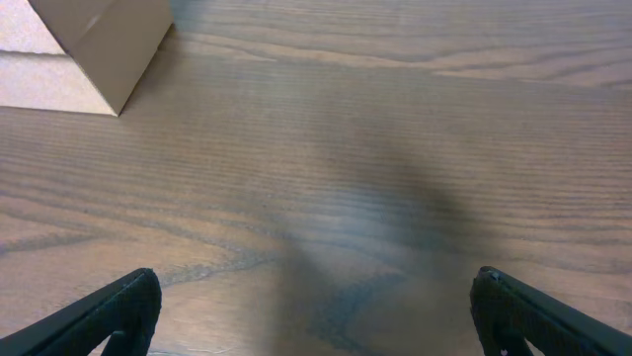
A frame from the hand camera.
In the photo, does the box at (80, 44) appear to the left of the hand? yes
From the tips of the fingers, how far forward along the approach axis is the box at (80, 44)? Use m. 0.157 m
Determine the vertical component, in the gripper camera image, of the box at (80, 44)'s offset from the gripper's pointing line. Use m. up by 0.064 m
